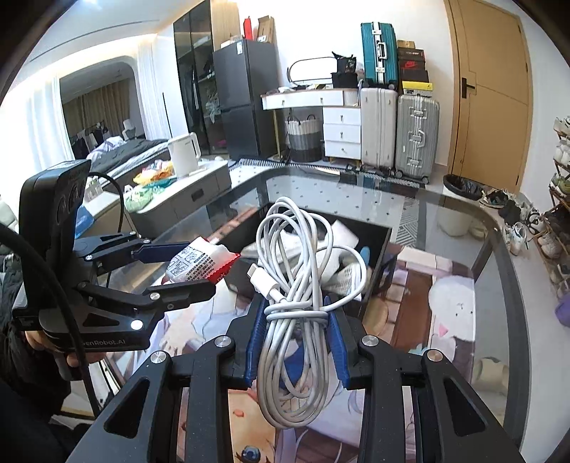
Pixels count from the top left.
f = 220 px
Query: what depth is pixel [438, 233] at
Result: 35.3 centimeters
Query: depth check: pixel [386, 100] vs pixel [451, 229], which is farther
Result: pixel [386, 100]
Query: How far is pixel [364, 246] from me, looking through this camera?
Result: 26.9 centimeters
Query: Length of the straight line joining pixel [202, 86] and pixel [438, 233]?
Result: 305.4 centimeters
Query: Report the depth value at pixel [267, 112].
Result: 202.1 centimeters
